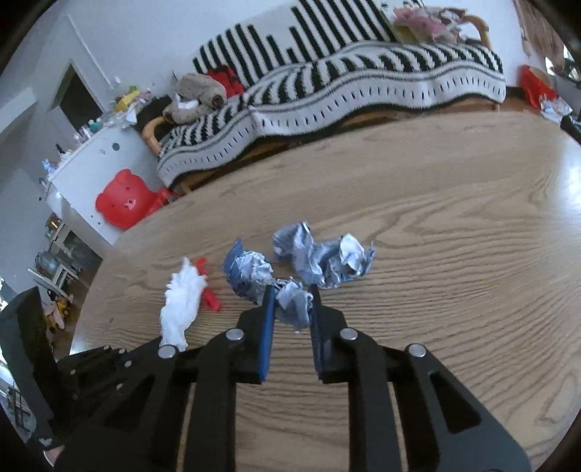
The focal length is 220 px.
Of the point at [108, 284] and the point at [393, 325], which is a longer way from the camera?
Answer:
The point at [108, 284].
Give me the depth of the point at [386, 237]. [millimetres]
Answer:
Around 181 millimeters.
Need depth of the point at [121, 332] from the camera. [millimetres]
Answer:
Around 257 millimeters.
